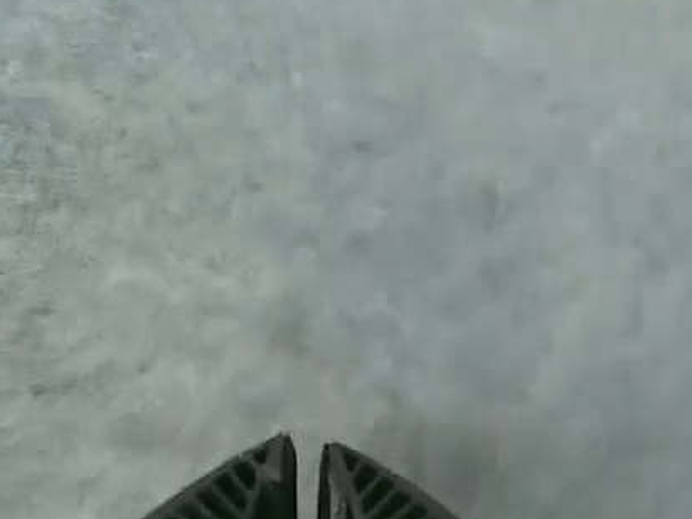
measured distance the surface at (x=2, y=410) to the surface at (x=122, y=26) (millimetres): 155
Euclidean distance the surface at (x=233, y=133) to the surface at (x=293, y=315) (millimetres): 76
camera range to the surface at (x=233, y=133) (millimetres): 260
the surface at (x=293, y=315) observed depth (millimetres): 217
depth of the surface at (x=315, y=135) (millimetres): 263
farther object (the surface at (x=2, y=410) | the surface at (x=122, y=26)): surface at (x=122, y=26)
